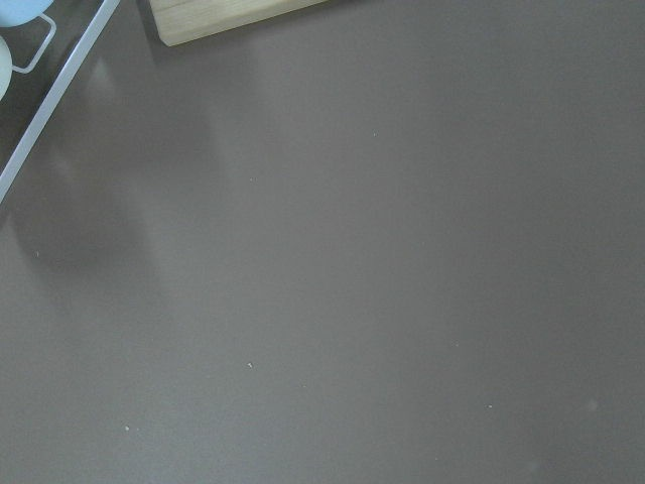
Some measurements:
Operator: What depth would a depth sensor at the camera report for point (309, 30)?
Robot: Approx. 0.354 m.
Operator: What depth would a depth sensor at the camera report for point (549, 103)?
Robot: Approx. 0.351 m.
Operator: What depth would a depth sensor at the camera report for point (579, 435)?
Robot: Approx. 0.359 m.
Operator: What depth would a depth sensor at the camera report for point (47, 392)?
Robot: Approx. 0.368 m.
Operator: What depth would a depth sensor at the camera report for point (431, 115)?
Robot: Approx. 0.354 m.
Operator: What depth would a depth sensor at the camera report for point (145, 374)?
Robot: Approx. 0.366 m.
